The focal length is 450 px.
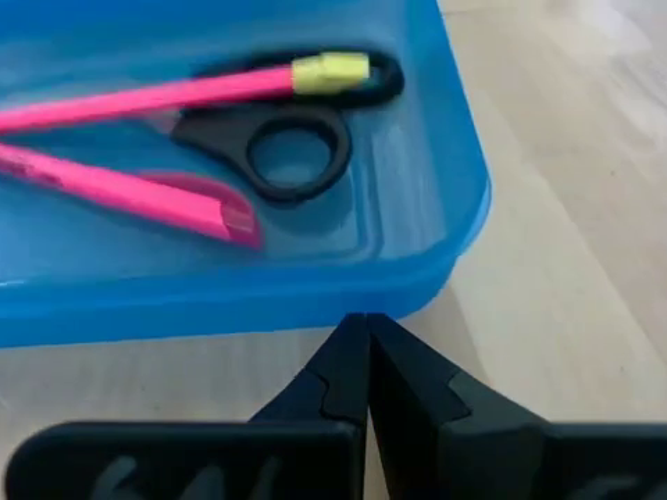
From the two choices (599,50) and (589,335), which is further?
(599,50)

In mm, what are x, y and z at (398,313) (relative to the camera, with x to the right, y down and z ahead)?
(17, 17, 119)

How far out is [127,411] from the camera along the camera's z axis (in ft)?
0.381

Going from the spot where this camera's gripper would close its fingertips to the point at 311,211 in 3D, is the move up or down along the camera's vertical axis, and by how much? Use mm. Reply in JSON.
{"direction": "up", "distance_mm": 32}

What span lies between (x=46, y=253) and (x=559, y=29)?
259 millimetres

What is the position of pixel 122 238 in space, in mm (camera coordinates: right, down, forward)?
(-71, -4, 149)

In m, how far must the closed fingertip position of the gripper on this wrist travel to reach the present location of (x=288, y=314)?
0.021

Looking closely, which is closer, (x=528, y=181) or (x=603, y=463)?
(x=603, y=463)

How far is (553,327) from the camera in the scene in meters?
0.127

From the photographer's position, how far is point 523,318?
0.129 m

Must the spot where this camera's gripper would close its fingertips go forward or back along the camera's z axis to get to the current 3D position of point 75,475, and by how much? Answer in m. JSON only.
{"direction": "back", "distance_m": 0.075}

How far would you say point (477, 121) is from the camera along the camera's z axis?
190 millimetres

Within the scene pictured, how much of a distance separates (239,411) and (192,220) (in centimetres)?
5.9

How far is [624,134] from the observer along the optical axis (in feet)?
0.589

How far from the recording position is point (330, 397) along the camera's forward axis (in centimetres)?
6.4

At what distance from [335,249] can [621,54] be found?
182mm

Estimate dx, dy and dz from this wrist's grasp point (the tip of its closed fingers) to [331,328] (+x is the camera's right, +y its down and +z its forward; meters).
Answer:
(-0.008, 0.003, 0.019)

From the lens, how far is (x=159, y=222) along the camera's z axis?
15.2cm

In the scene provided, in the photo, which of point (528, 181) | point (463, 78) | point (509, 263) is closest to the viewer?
point (509, 263)

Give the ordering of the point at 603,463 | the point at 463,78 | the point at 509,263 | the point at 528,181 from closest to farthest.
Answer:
the point at 603,463 → the point at 509,263 → the point at 528,181 → the point at 463,78

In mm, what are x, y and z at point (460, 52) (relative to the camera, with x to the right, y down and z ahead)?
(63, -99, 226)

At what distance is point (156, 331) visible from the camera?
0.405 feet

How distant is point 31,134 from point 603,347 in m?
0.219

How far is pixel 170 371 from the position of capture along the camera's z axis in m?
0.122

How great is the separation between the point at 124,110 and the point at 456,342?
143 millimetres

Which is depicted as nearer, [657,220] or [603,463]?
[603,463]

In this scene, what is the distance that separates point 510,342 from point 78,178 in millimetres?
146
